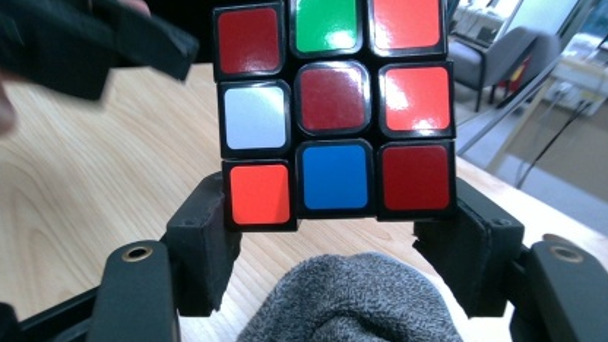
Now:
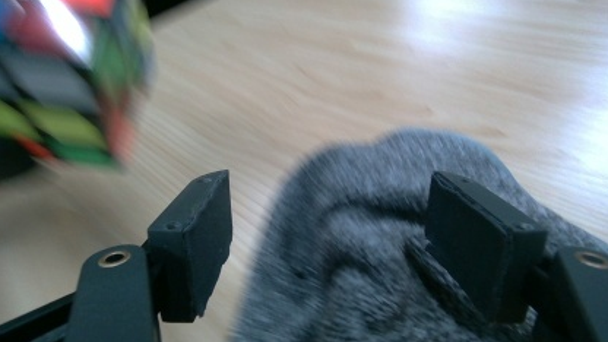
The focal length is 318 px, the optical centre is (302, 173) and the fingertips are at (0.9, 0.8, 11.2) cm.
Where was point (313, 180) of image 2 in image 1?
[311, 277]
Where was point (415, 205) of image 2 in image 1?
[395, 326]
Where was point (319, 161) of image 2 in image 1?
[318, 263]
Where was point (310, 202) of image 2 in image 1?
[305, 296]
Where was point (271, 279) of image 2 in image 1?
out of view
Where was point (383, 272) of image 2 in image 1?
out of view
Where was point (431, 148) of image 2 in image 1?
[400, 276]
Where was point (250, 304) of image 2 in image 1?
out of view
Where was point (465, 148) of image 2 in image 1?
[422, 283]
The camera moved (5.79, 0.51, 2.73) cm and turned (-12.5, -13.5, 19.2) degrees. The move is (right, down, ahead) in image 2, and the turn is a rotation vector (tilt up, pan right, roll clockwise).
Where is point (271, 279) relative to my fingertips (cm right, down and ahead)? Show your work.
Match in image 1: out of view, so can't triangulate
Estimated depth ≈ 14.7 cm
Right of the camera = (x - centre x) · depth / focal length = (271 - 302) · 14.7 / 318 = -1.4 cm
Down from the camera = (y - centre y) · depth / focal length = (279 - 173) · 14.7 / 318 = 4.9 cm
From the fingertips = (right, down, depth) - fingertips = (-1.4, 4.9, 14.7) - (0.9, 0.8, 11.2) = (-2.3, 4.1, 3.5) cm
Would closing now pinch that exact spot? no
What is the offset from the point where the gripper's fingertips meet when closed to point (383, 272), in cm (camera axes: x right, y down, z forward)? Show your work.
Match in image 1: out of view, so can't triangulate
Estimated depth ≈ 12.1 cm
Right of the camera = (x - centre x) · depth / focal length = (383 - 302) · 12.1 / 318 = 3.1 cm
Down from the camera = (y - centre y) · depth / focal length = (272 - 173) · 12.1 / 318 = 3.8 cm
From the fingertips = (right, down, depth) - fingertips = (3.1, 3.8, 12.1) - (0.9, 0.8, 11.2) = (2.2, 3.0, 0.9) cm
Would closing now pinch that exact spot? no
